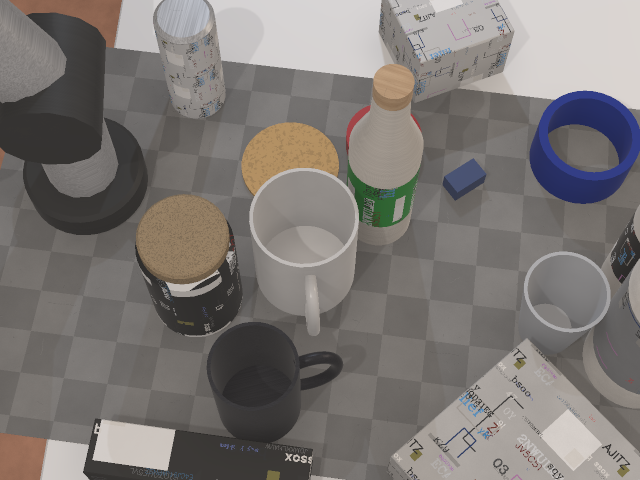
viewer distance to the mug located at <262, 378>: 95.3 centimeters.
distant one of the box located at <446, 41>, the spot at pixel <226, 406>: The box located at <446, 41>.
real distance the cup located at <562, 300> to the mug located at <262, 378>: 26.9 centimeters.
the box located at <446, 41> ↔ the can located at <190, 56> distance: 23.4 centimeters.
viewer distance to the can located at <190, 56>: 95.9 centimeters.
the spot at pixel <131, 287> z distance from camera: 99.1 centimeters.
